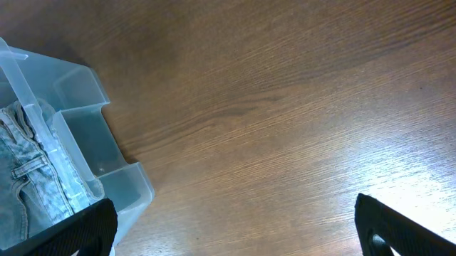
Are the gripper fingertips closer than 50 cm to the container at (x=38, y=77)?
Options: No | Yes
Yes
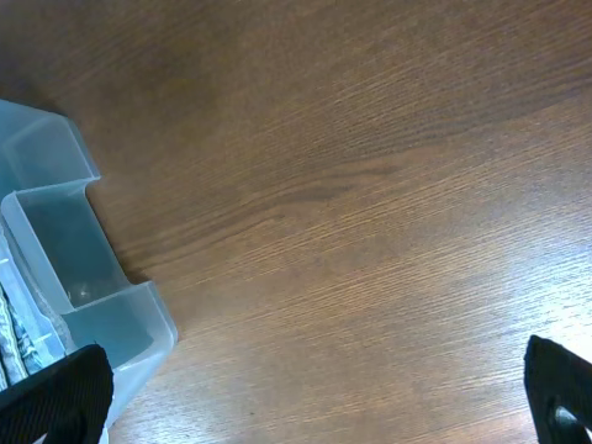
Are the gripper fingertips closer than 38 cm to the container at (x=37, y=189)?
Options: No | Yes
Yes
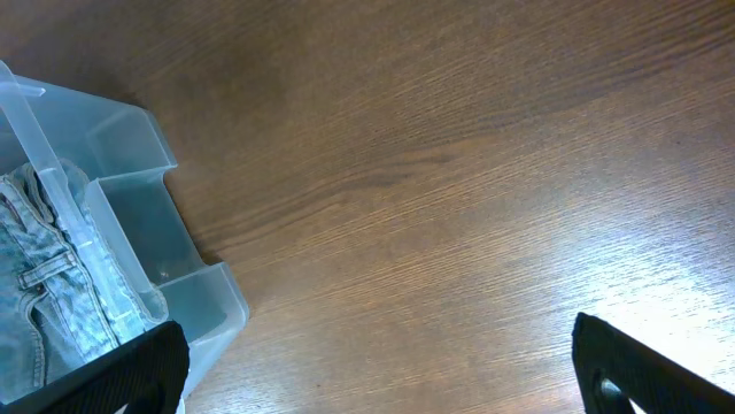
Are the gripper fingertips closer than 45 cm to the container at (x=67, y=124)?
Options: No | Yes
Yes
